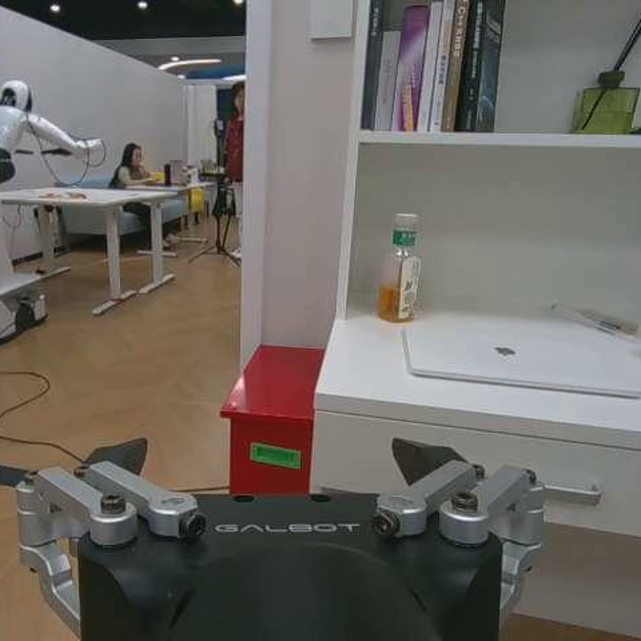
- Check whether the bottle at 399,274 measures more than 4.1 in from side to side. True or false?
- false
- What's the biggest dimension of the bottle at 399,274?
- 8 in
